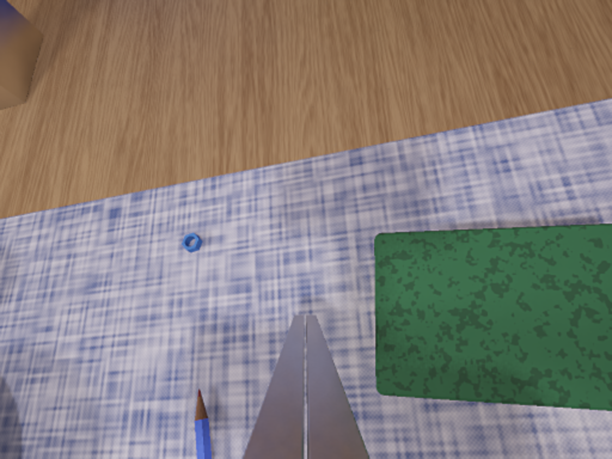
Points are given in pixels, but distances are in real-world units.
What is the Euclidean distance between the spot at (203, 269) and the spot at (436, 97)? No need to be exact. 86 cm
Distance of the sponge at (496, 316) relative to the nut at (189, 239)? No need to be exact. 16 cm
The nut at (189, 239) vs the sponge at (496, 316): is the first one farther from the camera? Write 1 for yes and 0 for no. 1
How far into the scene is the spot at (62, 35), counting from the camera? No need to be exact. 142 cm
